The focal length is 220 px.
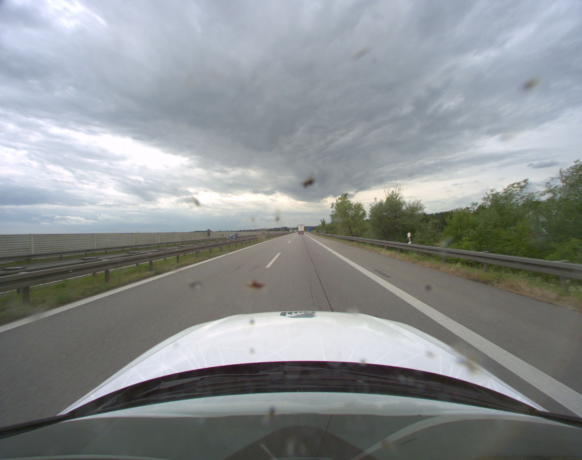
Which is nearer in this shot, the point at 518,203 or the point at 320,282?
the point at 320,282

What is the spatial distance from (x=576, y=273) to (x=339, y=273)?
5.15 m

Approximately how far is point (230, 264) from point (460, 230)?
14281 millimetres

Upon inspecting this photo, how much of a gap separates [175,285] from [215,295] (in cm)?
192

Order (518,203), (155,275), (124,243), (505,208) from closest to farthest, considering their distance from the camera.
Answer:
1. (155,275)
2. (518,203)
3. (505,208)
4. (124,243)

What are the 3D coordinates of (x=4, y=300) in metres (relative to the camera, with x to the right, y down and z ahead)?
(-6.61, 1.61, 4.95)

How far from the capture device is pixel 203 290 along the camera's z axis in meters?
5.61

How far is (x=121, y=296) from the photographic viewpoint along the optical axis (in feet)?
16.9

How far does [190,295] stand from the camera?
5.16m

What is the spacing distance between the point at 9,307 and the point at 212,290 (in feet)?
13.3

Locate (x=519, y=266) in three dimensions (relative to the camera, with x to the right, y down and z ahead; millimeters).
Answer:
(5644, 941, 5467)

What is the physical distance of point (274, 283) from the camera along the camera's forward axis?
6266 millimetres

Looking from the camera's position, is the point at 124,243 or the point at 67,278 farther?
the point at 124,243

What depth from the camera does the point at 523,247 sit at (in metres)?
9.57

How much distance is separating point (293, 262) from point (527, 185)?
50.9 feet

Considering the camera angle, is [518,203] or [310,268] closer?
[310,268]

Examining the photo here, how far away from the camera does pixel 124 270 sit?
8515 mm

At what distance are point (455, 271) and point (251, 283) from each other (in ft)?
21.3

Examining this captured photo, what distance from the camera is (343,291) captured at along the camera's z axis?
542 cm

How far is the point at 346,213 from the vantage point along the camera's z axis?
37811 mm

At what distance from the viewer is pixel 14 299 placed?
509 centimetres

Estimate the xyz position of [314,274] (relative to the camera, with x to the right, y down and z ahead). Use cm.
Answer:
(65, 154, 746)

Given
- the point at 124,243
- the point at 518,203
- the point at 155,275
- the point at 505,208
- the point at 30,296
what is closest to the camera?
the point at 30,296
